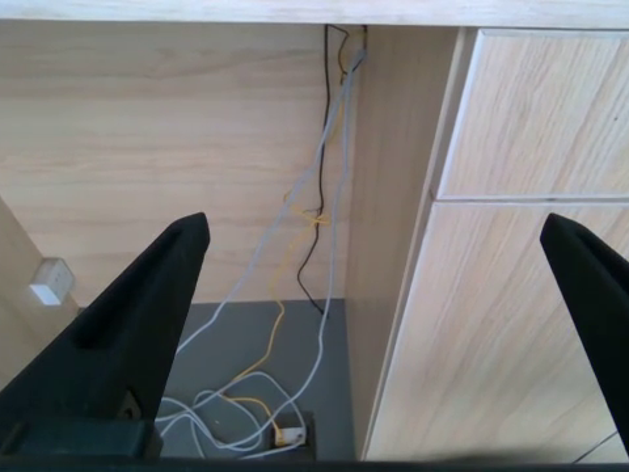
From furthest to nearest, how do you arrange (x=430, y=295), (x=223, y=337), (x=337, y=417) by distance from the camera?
1. (x=223, y=337)
2. (x=337, y=417)
3. (x=430, y=295)

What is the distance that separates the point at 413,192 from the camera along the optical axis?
37.9 cm

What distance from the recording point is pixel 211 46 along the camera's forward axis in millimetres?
711

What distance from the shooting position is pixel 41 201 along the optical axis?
0.951 metres

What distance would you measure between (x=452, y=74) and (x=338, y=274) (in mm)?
850

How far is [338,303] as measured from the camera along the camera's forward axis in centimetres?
116.0

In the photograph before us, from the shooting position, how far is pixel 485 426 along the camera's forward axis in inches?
26.02

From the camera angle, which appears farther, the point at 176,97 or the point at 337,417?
the point at 337,417

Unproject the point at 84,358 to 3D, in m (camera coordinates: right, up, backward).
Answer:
(-0.040, -0.021, -0.078)

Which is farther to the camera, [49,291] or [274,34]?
[49,291]

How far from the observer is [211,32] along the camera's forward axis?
695 mm

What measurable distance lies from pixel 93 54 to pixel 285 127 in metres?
0.322

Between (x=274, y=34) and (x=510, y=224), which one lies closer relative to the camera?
(x=510, y=224)

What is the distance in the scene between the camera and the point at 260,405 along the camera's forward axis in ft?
3.318

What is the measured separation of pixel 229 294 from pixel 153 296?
1.104m

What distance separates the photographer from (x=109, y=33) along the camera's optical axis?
2.314 ft

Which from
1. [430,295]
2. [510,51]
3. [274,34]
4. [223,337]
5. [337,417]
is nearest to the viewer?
[510,51]

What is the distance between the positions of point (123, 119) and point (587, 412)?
0.913m

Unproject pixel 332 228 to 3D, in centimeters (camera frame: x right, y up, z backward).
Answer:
(3.9, 1.2, -98.7)

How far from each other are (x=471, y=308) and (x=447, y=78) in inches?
9.88

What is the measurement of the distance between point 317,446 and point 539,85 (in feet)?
2.933

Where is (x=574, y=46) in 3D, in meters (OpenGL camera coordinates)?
(0.158, 0.115, -0.258)

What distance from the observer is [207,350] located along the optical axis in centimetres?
109.8
